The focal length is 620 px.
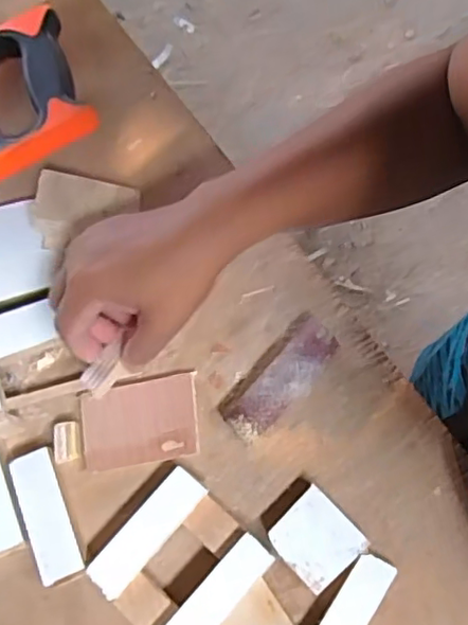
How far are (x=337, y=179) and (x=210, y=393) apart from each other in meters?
0.179

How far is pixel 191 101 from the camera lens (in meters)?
1.559

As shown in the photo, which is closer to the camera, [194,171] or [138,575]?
[138,575]

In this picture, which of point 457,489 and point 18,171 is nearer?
point 457,489

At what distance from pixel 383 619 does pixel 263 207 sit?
0.282 meters

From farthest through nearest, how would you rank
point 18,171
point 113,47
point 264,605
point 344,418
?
point 113,47, point 18,171, point 344,418, point 264,605

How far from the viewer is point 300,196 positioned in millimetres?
399

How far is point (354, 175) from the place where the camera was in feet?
1.310

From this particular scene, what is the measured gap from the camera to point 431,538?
1.325 ft

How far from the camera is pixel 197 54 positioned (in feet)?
5.298

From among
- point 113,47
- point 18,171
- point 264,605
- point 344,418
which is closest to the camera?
point 264,605

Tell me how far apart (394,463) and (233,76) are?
133.0 cm

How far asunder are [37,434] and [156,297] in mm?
155

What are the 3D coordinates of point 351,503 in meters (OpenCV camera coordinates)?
(0.084, 0.137, 0.420)

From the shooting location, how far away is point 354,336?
46.1 cm

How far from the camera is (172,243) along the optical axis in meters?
0.393

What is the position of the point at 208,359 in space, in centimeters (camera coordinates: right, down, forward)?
(-1.5, 3.8, 47.4)

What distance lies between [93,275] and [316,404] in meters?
0.176

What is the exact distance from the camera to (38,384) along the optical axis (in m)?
0.485

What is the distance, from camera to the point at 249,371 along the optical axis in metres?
0.465

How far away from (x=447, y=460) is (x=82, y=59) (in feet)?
1.472

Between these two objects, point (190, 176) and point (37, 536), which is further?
point (190, 176)

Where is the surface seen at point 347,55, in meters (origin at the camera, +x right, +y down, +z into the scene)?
(0.289, -0.611, 1.524)
